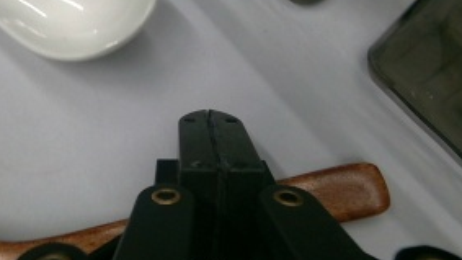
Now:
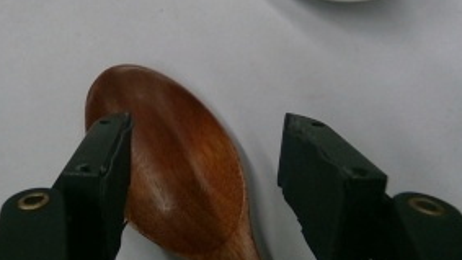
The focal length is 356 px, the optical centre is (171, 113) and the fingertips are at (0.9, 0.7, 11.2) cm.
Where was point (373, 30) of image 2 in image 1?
[117, 80]
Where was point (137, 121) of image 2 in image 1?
out of view
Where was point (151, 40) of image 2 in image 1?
out of view
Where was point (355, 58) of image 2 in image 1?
[98, 117]
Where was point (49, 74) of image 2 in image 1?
out of view
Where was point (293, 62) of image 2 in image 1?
[30, 132]
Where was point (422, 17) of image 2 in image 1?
[166, 59]
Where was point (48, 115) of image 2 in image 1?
out of view
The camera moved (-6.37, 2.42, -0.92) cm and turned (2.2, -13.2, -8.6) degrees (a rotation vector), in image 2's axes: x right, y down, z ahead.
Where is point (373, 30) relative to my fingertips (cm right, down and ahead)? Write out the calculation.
In image 1: (117, 80)
Lens distortion: small
Without the rotation = (117, 80) rotated by (-2.2, 13.2, 8.6) degrees = (204, 92)
Parallax in x = 204 - 373 = -169 px
Pixels from centre = 204 - 171 = 33 px
Depth = (focal length · move right - pixels from centre · move ahead) / parallax = (356 · (-6.37) - 33 · (-0.92)) / (-169) = (-2267.72 - (-30.36)) / (-169) = -2237.36 / (-169) = 13.2 cm
Right of the camera = (x - centre x) · depth / focal length = (373 - 171) · 13.2 / 356 = 7.5 cm
Down from the camera = (y - centre y) · depth / focal length = (30 - 113) · 13.2 / 356 = -3.1 cm
Offset = (right, down, depth) - fingertips = (7.5, -3.1, 13.2) - (0.9, 0.7, 11.2) = (6.6, -3.8, 2.0) cm
Would the fingertips close on that exact spot? no
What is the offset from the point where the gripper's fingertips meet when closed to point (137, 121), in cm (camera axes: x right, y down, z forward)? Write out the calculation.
In image 1: out of view, so can't triangulate
Depth by eye ≈ 10.3 cm
Right of the camera = (x - centre x) · depth / focal length = (137 - 171) · 10.3 / 356 = -1.0 cm
Down from the camera = (y - centre y) · depth / focal length = (121 - 113) · 10.3 / 356 = 0.2 cm
Offset = (right, down, depth) - fingertips = (-1.0, 0.2, 10.3) - (0.9, 0.7, 11.2) = (-1.9, -0.5, -0.9) cm
Would the fingertips close on that exact spot? yes
